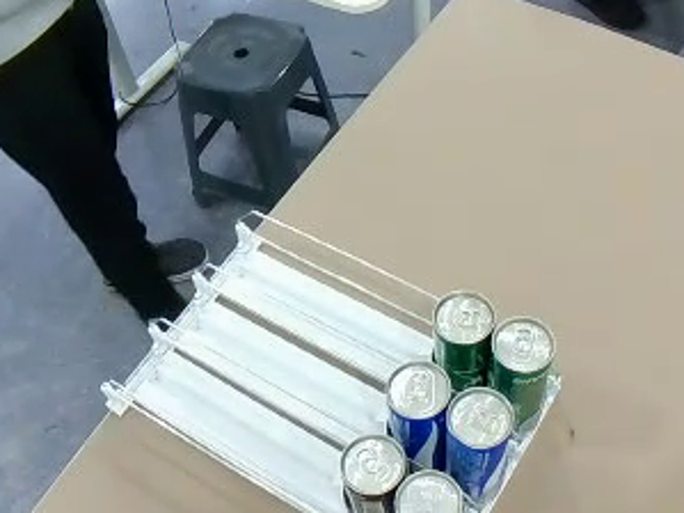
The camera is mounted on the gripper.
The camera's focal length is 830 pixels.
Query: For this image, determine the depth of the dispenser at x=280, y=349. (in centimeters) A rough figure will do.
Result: 82 cm
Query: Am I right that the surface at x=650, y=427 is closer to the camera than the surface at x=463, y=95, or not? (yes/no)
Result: yes
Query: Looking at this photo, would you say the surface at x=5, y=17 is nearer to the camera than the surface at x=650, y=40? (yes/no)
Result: yes
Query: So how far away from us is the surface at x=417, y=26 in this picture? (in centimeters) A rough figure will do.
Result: 151 cm
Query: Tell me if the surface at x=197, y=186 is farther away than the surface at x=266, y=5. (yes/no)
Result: no
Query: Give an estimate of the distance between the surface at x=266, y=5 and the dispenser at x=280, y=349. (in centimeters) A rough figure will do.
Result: 203 cm
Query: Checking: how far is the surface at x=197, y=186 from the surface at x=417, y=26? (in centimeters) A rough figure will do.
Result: 82 cm
